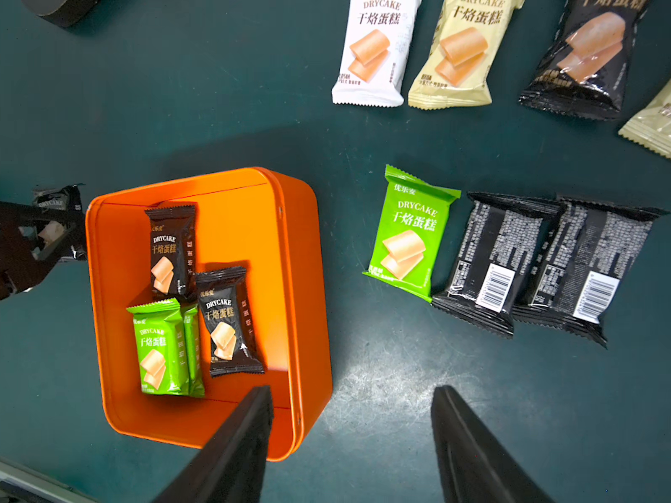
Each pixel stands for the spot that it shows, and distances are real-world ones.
The estimated distance from the spot at (228, 122) to the spot at (293, 156) is 8 centimeters.
Between the spot at (374, 289) and the spot at (117, 285), the one that comes first in depth is the spot at (374, 289).
Of the spot at (33, 103) and the spot at (293, 156), the lower depth value goes to the spot at (293, 156).
The distance between the lens and the spot at (518, 386) is 19 centimeters.
Relative to the camera, the spot at (323, 411) sits at a depth of 24 centimeters.
The Euclidean distance from the spot at (33, 103) to the spot at (323, 411) measures 50 centimeters.
The distance between the lens and the spot at (228, 122) is 27 centimeters.
The spot at (374, 289) and the spot at (518, 386) are 11 centimeters apart.
